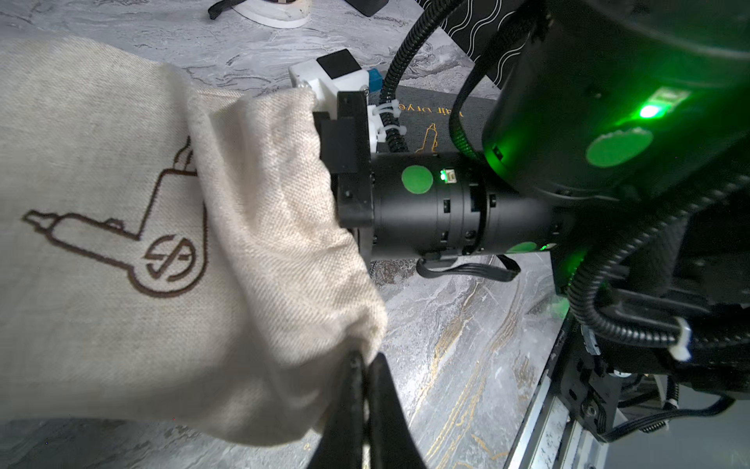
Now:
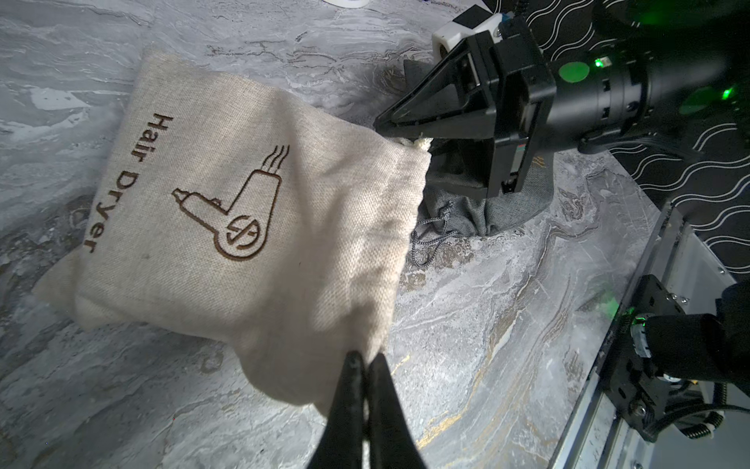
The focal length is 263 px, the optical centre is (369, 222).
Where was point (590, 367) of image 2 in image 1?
[541, 370]
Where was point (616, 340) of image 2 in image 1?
[567, 340]
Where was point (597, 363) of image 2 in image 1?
[548, 365]
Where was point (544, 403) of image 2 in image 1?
[493, 414]
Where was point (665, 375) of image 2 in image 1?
[615, 371]
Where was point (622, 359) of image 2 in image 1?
[571, 360]
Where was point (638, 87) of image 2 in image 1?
moved
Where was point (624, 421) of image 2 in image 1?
[577, 423]
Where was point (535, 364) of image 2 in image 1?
[483, 374]
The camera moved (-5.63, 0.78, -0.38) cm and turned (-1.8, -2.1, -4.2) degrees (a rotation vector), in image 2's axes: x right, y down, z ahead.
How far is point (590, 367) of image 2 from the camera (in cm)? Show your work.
Same point in image 1: (541, 370)
Lens distortion: small, but non-square pixels can throw off triangulation
Depth by eye ≈ 29.4 cm
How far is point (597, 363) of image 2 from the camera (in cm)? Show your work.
Same point in image 1: (548, 365)
Lens distortion: small, but non-square pixels can throw off triangulation
Depth by eye ≈ 29.8 cm
